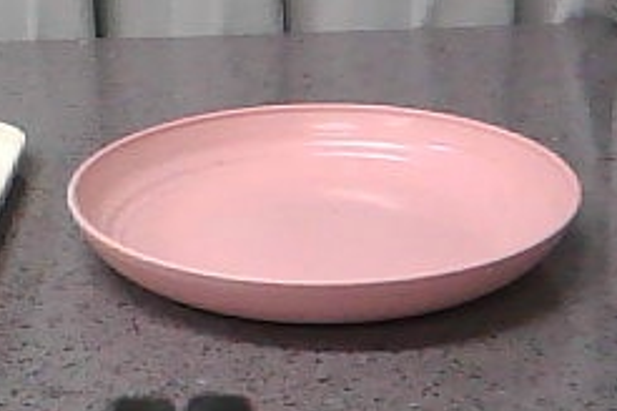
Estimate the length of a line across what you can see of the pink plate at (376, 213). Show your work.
True size: about 18.8 cm
Endpoints: (73, 213), (573, 213)
Apparent size = 573 - 73 = 500 px
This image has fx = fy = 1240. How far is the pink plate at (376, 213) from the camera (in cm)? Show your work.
Distance = focal length * true size / apparent size = 1240 * 18.8 / 500 = 46.6 cm
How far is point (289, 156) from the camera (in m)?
0.565
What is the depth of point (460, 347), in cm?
41.5
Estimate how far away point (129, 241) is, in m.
0.491
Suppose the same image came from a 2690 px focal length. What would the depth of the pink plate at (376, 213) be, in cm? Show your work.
Distance = focal length * true size / apparent size = 2690 * 18.8 / 500 = 101.1 cm
